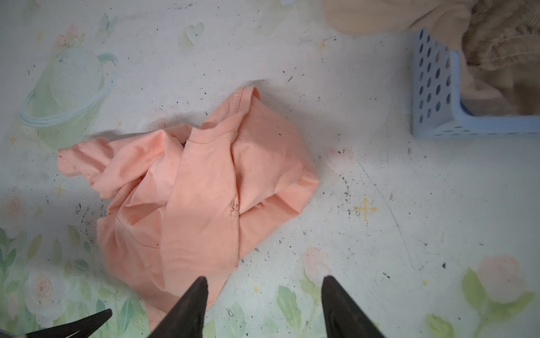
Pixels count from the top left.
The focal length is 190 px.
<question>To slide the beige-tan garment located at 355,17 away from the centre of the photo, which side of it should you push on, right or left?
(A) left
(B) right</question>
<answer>(A)</answer>
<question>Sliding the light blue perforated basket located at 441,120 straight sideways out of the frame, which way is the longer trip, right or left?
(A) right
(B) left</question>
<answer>(B)</answer>
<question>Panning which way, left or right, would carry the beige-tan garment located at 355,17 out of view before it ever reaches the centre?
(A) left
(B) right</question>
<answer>(A)</answer>
